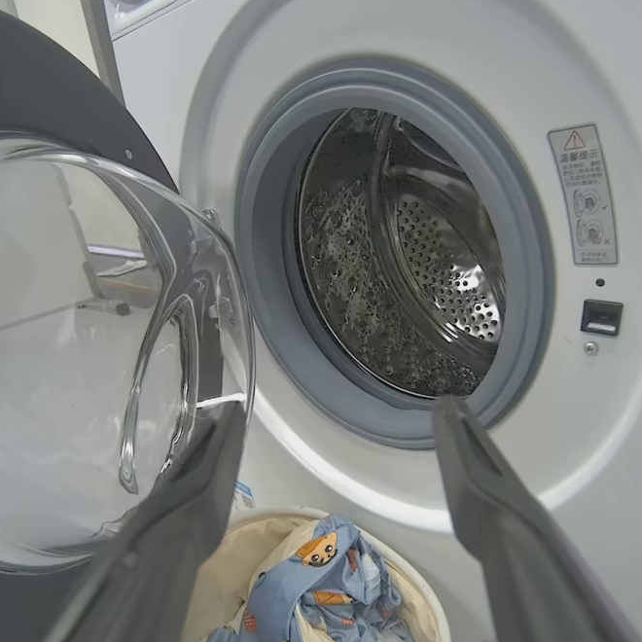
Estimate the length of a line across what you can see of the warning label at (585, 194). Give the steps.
Physical span ≈ 8.4 cm
Opposite edges: (571, 127), (600, 263)
Span in pixels = √((600 - 571)² + (263 - 127)²) = 139 px
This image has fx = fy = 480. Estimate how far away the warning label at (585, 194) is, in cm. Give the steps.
Distance = focal length × physical span / span in pixels = 480 × 8.4 / 139 = 29.0 cm
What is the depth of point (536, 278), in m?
0.32
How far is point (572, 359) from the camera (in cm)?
33.2
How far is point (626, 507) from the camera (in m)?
0.32
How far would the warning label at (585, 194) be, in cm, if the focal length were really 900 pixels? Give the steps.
Distance = focal length × physical span / span in pixels = 900 × 8.4 / 139 = 54.4 cm
